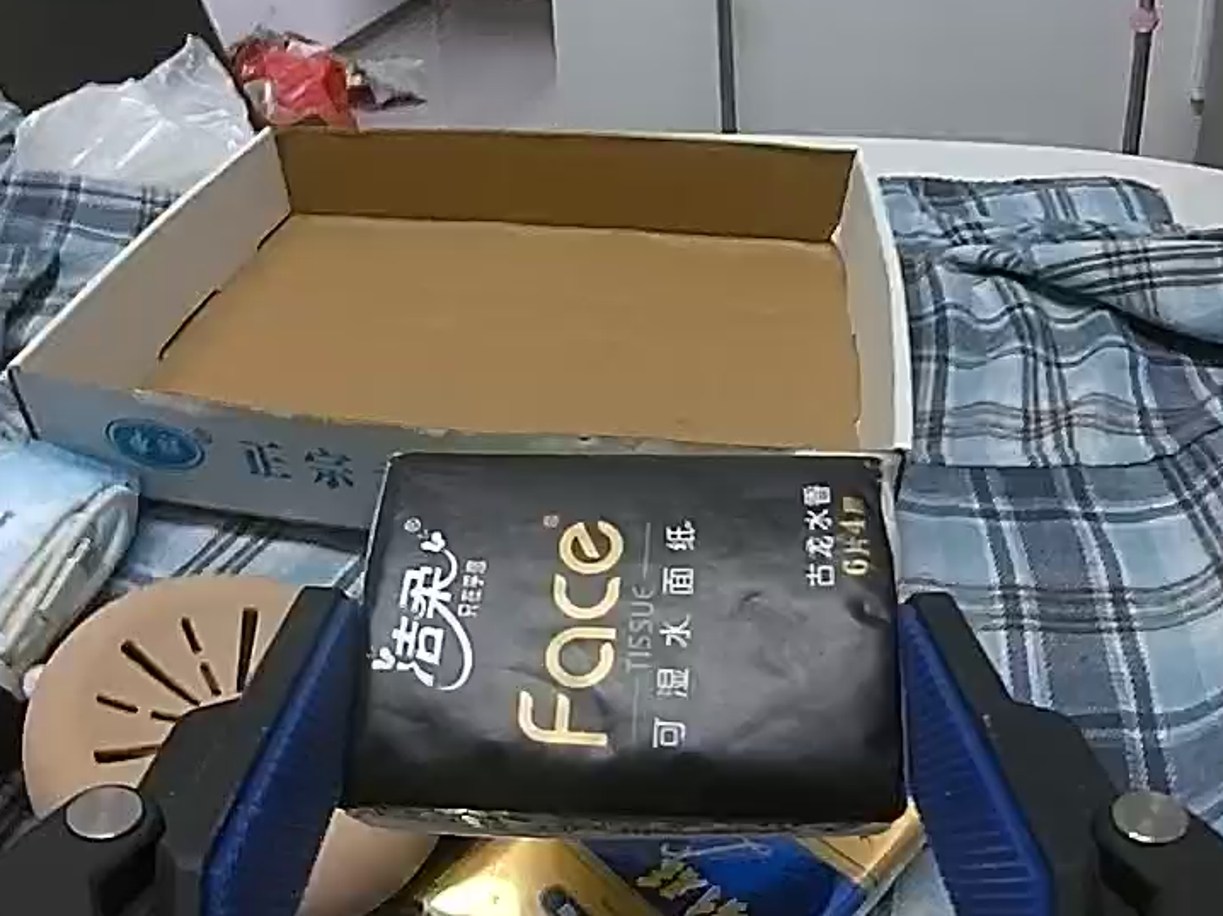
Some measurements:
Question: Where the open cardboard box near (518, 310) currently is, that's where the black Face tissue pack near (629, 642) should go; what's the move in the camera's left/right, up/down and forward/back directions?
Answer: 3 centimetres left, 4 centimetres up, 25 centimetres forward

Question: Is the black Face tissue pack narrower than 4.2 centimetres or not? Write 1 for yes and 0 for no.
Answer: 0

